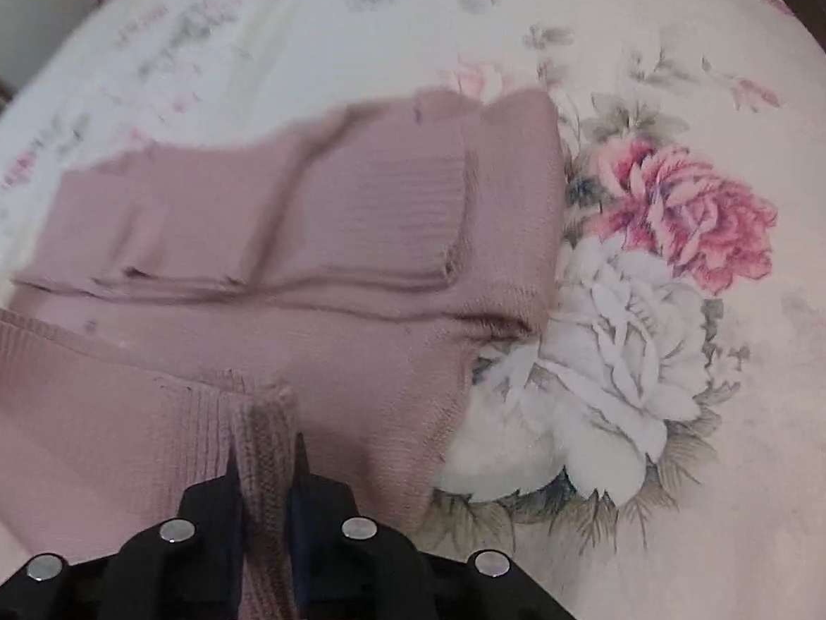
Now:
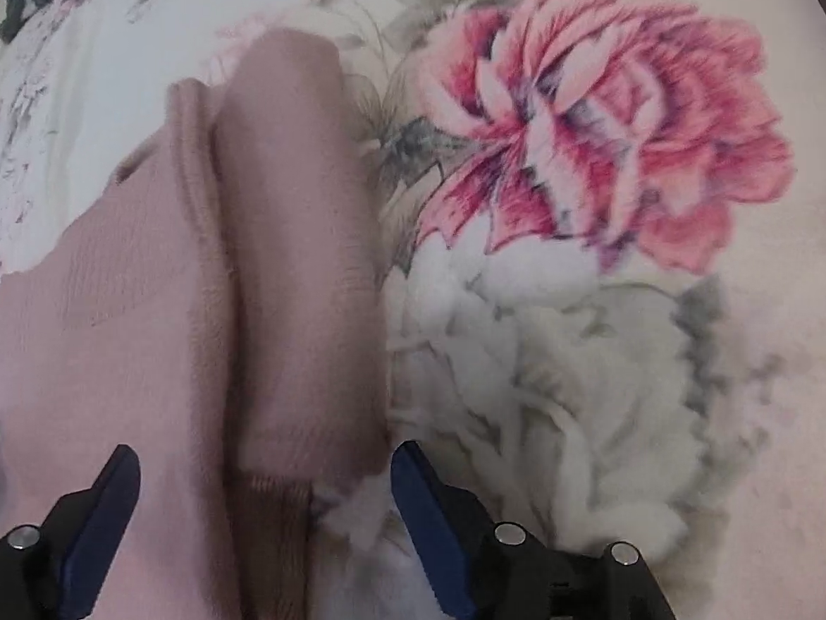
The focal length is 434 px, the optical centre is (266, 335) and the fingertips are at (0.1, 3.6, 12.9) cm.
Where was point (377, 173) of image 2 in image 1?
[565, 194]
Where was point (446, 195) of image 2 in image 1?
[602, 219]
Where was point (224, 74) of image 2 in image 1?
[463, 91]
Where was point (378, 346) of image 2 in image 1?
[552, 277]
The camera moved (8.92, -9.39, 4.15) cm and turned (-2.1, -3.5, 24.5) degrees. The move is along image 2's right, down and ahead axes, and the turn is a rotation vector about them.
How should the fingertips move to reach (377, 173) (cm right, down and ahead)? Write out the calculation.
Same point in image 1: (565, 194)
Lens distortion: too large to triangulate
Depth ≈ 13.3 cm
Right of the camera ≈ 3.7 cm
Down from the camera ≈ -5.4 cm
Offset = (right, down, depth) - fingertips = (3.7, -5.4, 13.3) - (0.1, 3.6, 12.9) = (3.6, -9.0, 0.4) cm
Is that point where the fingertips would close? no
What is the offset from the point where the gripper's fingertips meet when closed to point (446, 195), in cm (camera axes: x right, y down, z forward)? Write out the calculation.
Same point in image 1: (602, 219)
Lens distortion: too large to triangulate
Depth ≈ 11.2 cm
Right of the camera ≈ 5.2 cm
Down from the camera ≈ -4.0 cm
Offset = (right, down, depth) - fingertips = (5.2, -4.0, 11.2) - (0.1, 3.6, 12.9) = (5.1, -7.6, -1.7) cm
Is that point where the fingertips would close? no
